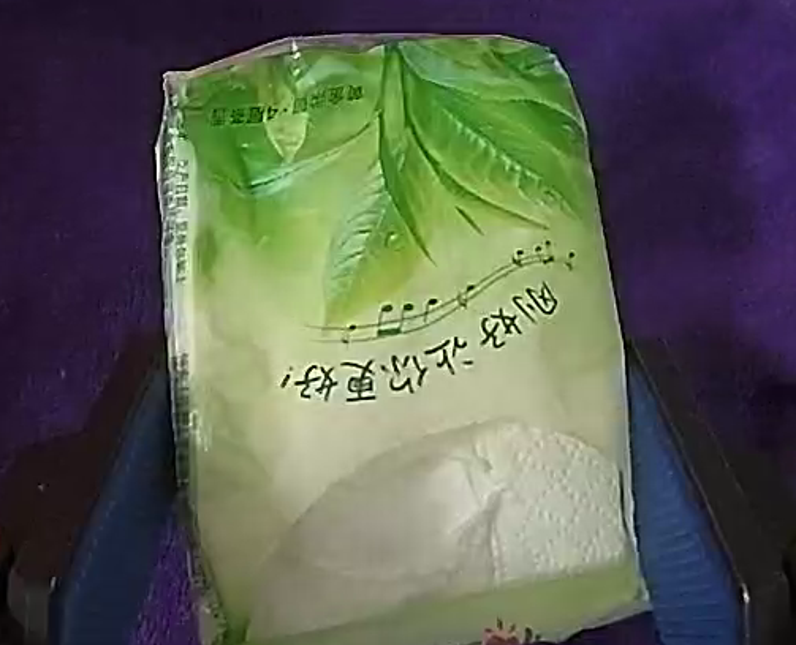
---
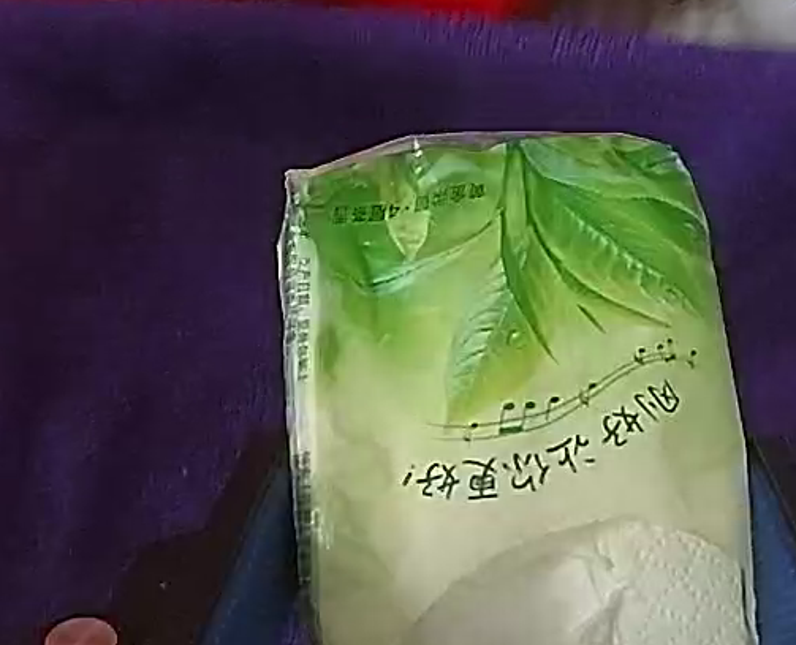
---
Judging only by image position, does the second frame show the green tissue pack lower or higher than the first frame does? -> lower
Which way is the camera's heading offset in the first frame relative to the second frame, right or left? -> right
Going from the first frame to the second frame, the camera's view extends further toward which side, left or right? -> left
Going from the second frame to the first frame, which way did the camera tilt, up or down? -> down
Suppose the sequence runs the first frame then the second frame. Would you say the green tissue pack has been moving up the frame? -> no
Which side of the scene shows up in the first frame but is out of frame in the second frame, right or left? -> right
